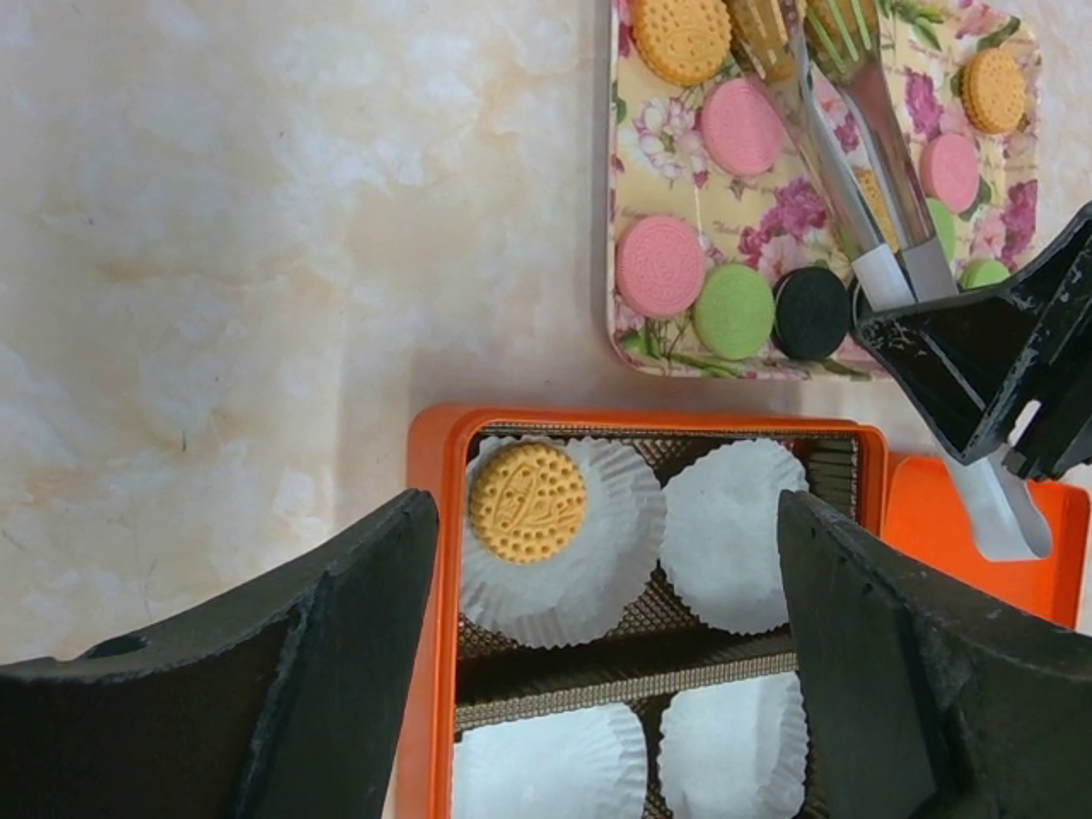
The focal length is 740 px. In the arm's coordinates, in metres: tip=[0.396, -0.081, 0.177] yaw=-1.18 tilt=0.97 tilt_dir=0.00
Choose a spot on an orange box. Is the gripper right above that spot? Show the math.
Orange box: at (449, 425)
Where the gripper would land: (445, 468)
Offset right in the image ≈ 0.003 m
Offset up in the image ≈ 0.014 m
Image right, in the arm's axes = (cos(yaw), sin(yaw)) = (cos(-1.18), sin(-1.18)) = (0.381, -0.925)
Image up, in the arm's axes = (-sin(yaw), cos(yaw)) = (0.925, 0.381)
Move = offset right · image right + offset up · image up = 0.003 · (0.381, -0.925) + 0.014 · (0.925, 0.381) = (0.014, 0.003) m
Target = tip + move = (0.396, -0.081) + (0.014, 0.003) = (0.410, -0.078) m
Distance to move = √(0.014² + 0.003²) = 0.014 m
Lined up (within 0.02 m)? 0.014 < 0.02, so yes
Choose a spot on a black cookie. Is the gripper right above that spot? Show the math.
Black cookie: at (816, 311)
Where the gripper would land: (445, 468)
Offset right in the image ≈ 0.196 m
Offset up in the image ≈ 0.069 m
Image right, in the arm's axes = (cos(yaw), sin(yaw)) = (cos(-1.18), sin(-1.18)) = (0.381, -0.925)
Image up, in the arm's axes = (-sin(yaw), cos(yaw)) = (0.925, 0.381)
Move = offset right · image right + offset up · image up = 0.196 · (0.381, -0.925) + 0.069 · (0.925, 0.381) = (0.139, -0.155) m
Target = tip + move = (0.396, -0.081) + (0.139, -0.155) = (0.535, -0.236) m
Distance to move = √(0.139² + (-0.155)²) = 0.208 m
Lined up (within 0.02 m)? 0.208 ≥ 0.02, so no
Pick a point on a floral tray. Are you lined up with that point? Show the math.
Floral tray: at (760, 217)
Where the gripper would land: (445, 468)
Offset right in the image ≈ 0.167 m
Offset up in the image ≈ 0.113 m
Image right, in the arm's axes = (cos(yaw), sin(yaw)) = (cos(-1.18), sin(-1.18)) = (0.381, -0.925)
Image up, in the arm's axes = (-sin(yaw), cos(yaw)) = (0.925, 0.381)
Move = offset right · image right + offset up · image up = 0.167 · (0.381, -0.925) + 0.113 · (0.925, 0.381) = (0.168, -0.111) m
Target = tip + move = (0.396, -0.081) + (0.168, -0.111) = (0.564, -0.192) m
Distance to move = √(0.168² + (-0.111)²) = 0.201 m
Lined up (within 0.02 m)? 0.201 ≥ 0.02, so no
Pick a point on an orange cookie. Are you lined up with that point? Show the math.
Orange cookie: at (674, 52)
Where the gripper would land: (445, 468)
Offset right in the image ≈ 0.109 m
Offset up in the image ≈ 0.176 m
Image right, in the arm's axes = (cos(yaw), sin(yaw)) = (cos(-1.18), sin(-1.18)) = (0.381, -0.925)
Image up, in the arm's axes = (-sin(yaw), cos(yaw)) = (0.925, 0.381)
Move = offset right · image right + offset up · image up = 0.109 · (0.381, -0.925) + 0.176 · (0.925, 0.381) = (0.204, -0.034) m
Target = tip + move = (0.396, -0.081) + (0.204, -0.034) = (0.600, -0.115) m
Distance to move = √(0.204² + (-0.034)²) = 0.207 m
Lined up (within 0.02 m)? 0.207 ≥ 0.02, so no
